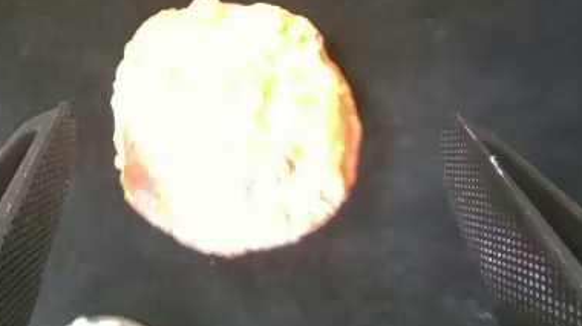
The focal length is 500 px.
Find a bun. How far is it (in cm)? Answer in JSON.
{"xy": [235, 124], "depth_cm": 12.5}
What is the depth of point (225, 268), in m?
0.19
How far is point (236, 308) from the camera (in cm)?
19.3
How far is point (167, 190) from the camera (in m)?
0.13
